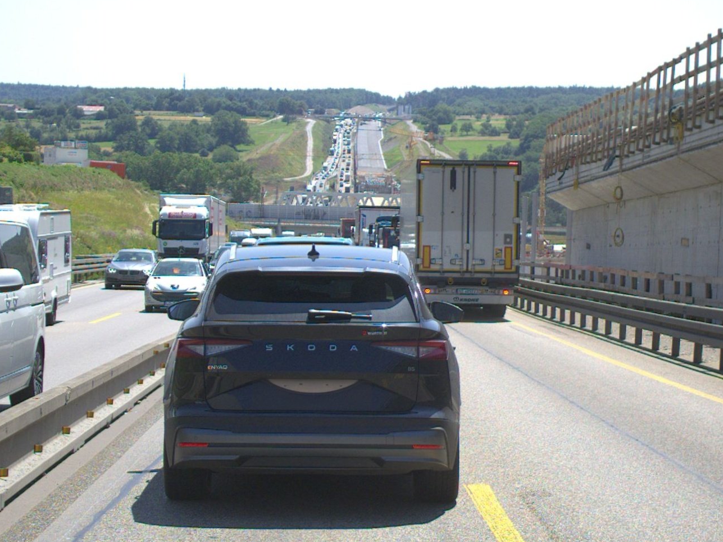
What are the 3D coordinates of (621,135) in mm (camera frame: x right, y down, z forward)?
(7998, -4148, 59312)

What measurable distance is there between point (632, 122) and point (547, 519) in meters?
46.3

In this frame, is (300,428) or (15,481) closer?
(300,428)

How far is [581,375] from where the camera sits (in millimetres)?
26079

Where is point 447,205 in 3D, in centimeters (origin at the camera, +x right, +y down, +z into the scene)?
(213, -160, 4762)

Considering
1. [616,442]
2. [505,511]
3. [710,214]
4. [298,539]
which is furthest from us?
[710,214]

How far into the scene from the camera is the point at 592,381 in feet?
81.4

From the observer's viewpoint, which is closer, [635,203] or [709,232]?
[709,232]

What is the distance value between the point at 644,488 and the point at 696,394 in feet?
31.7

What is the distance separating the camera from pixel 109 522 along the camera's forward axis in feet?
36.5

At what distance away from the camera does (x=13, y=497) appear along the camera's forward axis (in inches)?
442

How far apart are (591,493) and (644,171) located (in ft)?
142

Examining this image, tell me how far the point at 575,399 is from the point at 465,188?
26.4 meters

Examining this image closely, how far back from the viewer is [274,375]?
1086 cm

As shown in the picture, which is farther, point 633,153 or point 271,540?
point 633,153

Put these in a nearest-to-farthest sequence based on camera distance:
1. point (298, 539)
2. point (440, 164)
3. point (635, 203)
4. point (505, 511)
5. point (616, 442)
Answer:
1. point (298, 539)
2. point (505, 511)
3. point (616, 442)
4. point (440, 164)
5. point (635, 203)

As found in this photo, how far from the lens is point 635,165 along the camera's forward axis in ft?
187

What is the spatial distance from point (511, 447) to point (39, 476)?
479 centimetres

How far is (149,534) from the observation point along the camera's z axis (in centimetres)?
1064

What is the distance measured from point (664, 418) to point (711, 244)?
32.5 metres

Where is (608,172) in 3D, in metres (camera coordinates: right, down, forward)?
(8.08, -3.20, 62.94)

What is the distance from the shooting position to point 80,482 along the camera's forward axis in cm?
1295

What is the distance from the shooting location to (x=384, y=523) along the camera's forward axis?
11217mm
